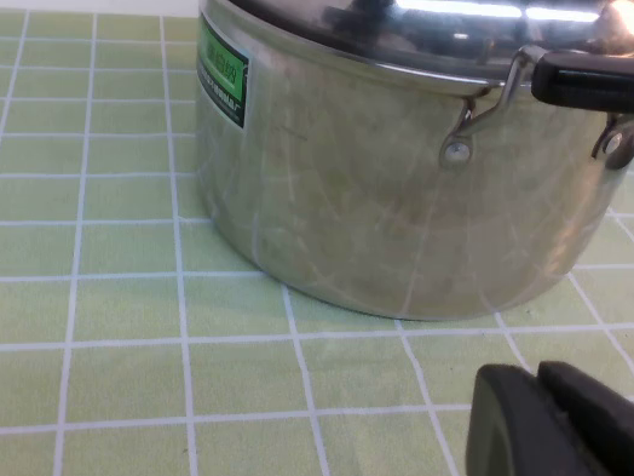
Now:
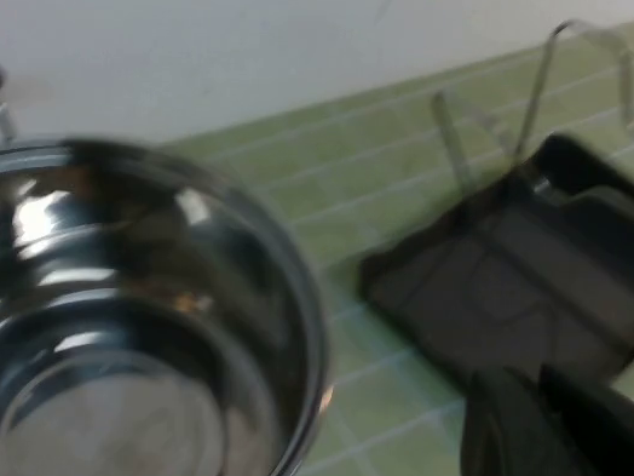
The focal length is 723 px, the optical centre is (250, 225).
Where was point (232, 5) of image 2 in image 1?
out of view
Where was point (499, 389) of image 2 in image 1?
on the gripper
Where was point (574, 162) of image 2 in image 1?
out of view
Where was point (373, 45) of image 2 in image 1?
out of view
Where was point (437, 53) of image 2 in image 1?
out of view
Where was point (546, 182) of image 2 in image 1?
out of view
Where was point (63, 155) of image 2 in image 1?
out of view
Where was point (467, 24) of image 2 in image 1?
out of view
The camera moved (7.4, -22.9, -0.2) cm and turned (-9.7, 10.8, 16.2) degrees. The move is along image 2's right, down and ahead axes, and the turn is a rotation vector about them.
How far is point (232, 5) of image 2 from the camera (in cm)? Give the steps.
In image 1: out of view, so can't triangulate
Depth by eye ≈ 50.5 cm
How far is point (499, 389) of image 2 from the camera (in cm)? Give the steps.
In image 1: it moves with the camera, so can't triangulate
Depth by eye ≈ 9.6 cm
